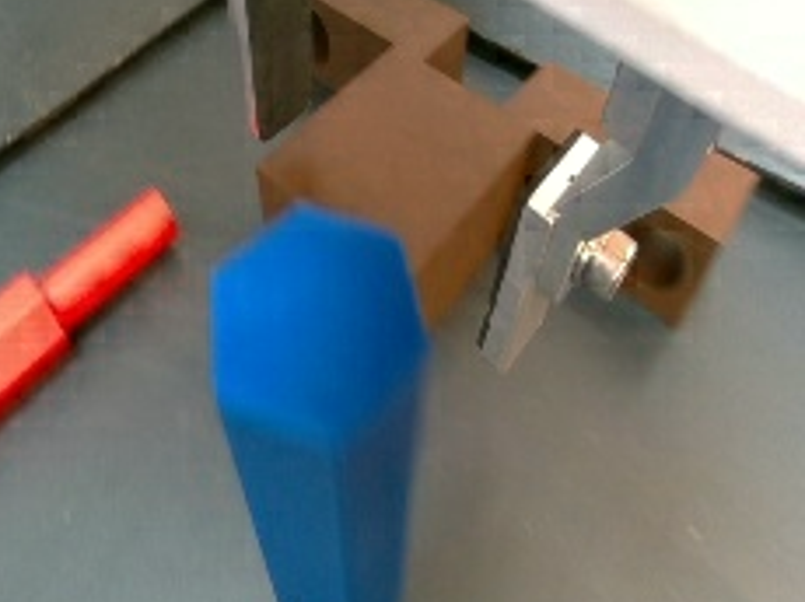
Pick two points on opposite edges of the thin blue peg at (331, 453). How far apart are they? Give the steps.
Actual span: about 1.9 cm
Endpoints: (232, 453), (411, 453)
Apparent span = 411 - 232 = 179 px
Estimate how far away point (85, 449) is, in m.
0.162
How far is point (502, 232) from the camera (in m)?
0.195
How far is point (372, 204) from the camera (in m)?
0.165
